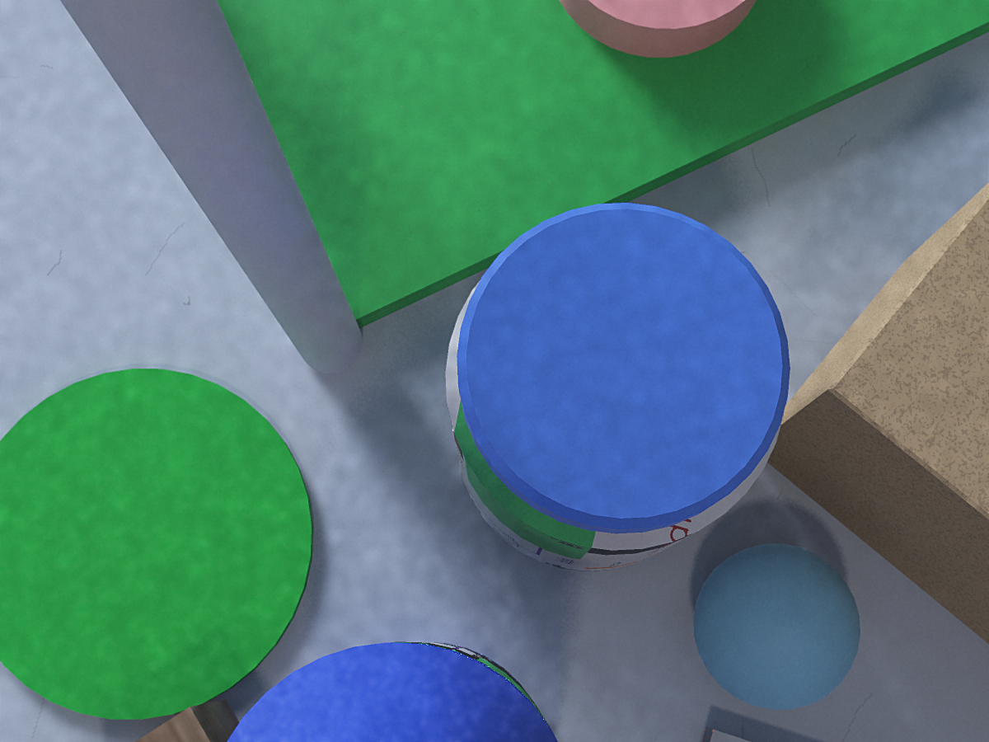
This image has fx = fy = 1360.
I need to know: is the ball located at (776, 626) over 170 millimetres from the camera? Reply YES or NO. YES
What's the depth of the jar located at (615, 385) in this frame? Tell me briefly. Roughly 275 millimetres from the viewpoint.
Along the viewing direction, how far away is the coaster located at (147, 543)? Tell me briefly. Estimated at 377 millimetres.
i need the depth for point (448, 204)
Tell me briefly. 389 millimetres, roughly.
Depth of point (681, 362) from the viewer? Tell me briefly. Its depth is about 276 millimetres.
what depth is point (921, 144) at
Tell me briefly. Roughly 404 millimetres from the viewpoint.
